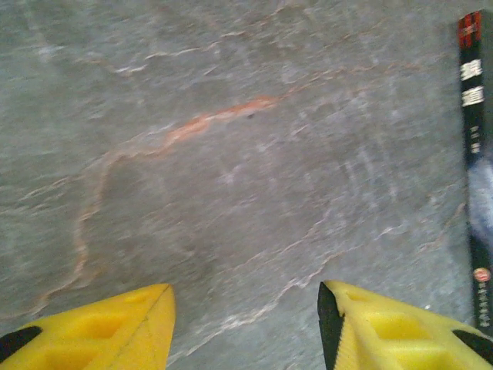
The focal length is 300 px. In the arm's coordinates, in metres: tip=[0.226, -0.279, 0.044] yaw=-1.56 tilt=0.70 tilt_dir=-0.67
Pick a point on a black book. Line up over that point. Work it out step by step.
Black book: at (476, 25)
Where the gripper would land: (210, 277)
Offset right in the image ≈ 0.177 m
Offset up in the image ≈ 0.144 m
Image right, in the arm's axes = (cos(yaw), sin(yaw)) = (cos(-1.56), sin(-1.56)) = (0.011, -1.000)
Image up, in the arm's axes = (-sin(yaw), cos(yaw)) = (1.000, 0.011)
Move = offset right × image right + offset up × image up = 0.177 × (0.011, -1.000) + 0.144 × (1.000, 0.011) = (0.146, -0.175) m
New position = tip + move = (0.226, -0.279) + (0.146, -0.175) = (0.372, -0.454) m
Length of the move = √(0.146² + (-0.175)²) = 0.228 m
Already lined up (within 0.02 m)? 0.228 ≥ 0.02, so no
